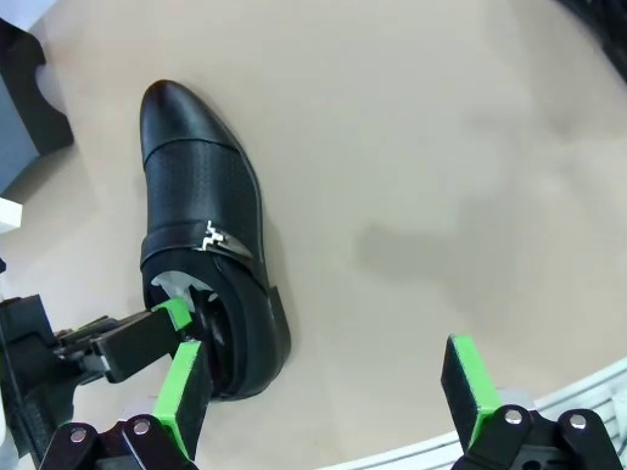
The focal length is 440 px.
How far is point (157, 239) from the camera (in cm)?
30.6
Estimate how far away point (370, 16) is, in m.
0.334
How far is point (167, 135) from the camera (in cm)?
34.6
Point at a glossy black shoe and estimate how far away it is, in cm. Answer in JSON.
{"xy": [202, 247], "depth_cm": 30.0}
